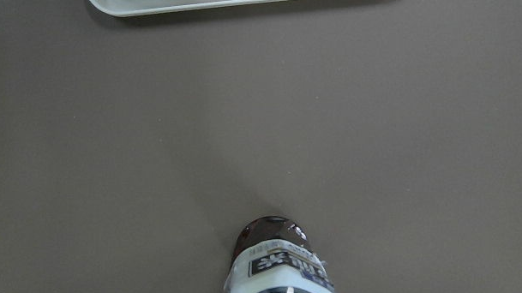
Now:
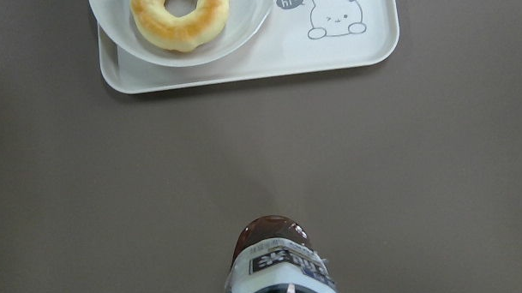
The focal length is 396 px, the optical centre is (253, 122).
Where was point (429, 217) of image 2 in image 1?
[456, 163]
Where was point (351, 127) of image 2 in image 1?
[370, 61]
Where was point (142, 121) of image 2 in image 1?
[130, 48]
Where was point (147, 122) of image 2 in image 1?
[136, 51]
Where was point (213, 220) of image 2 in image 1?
[209, 163]
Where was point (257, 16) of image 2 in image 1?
out of view
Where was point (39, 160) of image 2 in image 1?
[7, 91]
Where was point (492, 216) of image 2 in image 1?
out of view
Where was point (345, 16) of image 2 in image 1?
out of view
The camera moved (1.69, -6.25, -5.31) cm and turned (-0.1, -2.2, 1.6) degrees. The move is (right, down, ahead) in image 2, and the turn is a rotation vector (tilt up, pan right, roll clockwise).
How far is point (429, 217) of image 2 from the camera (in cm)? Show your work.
Same point in image 1: (456, 163)
Lens distortion: small
Without the rotation = (456, 163) rotated by (0.1, 2.2, -1.6) degrees = (477, 157)
Disparity in y = 157 − 217 = -60 px
Pixels from centre = 157 − 122 = 35 px
Depth = (focal length × move down − pixels from centre × move ahead) ÷ disparity = (396 × (-6.25) − 35 × (-5.31)) ÷ (-60) = (-2475 − (-185.85)) ÷ (-60) = -2289.15 ÷ (-60) = 38.2 cm
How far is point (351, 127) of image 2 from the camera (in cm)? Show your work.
Same point in image 1: (370, 61)
Lens distortion: small
Without the rotation = (370, 61) rotated by (0.1, 2.2, -1.6) degrees = (385, 56)
Disparity in y = 56 − 127 = -71 px
Pixels from centre = 56 − 122 = -66 px
Depth = (focal length × move down − pixels from centre × move ahead) ÷ disparity = (396 × (-6.25) − (-66) × (-5.31)) ÷ (-71) = (-2475 − 350.46) ÷ (-71) = -2825.46 ÷ (-71) = 39.8 cm
